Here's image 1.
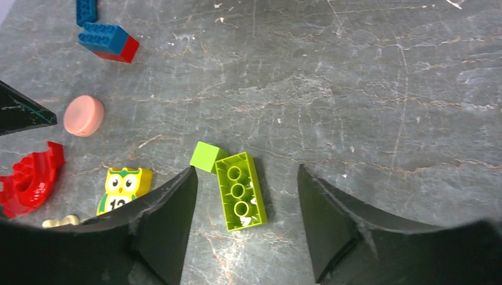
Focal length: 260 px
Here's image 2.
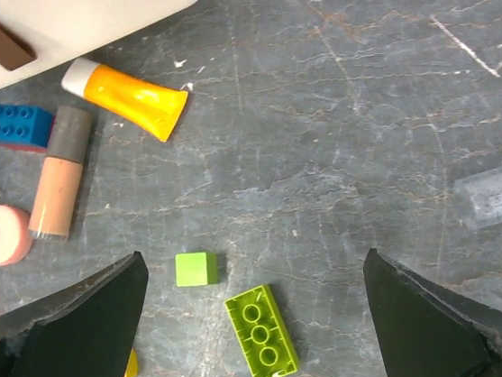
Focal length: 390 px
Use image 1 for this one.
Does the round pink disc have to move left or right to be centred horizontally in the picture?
right

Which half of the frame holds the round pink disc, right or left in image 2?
left

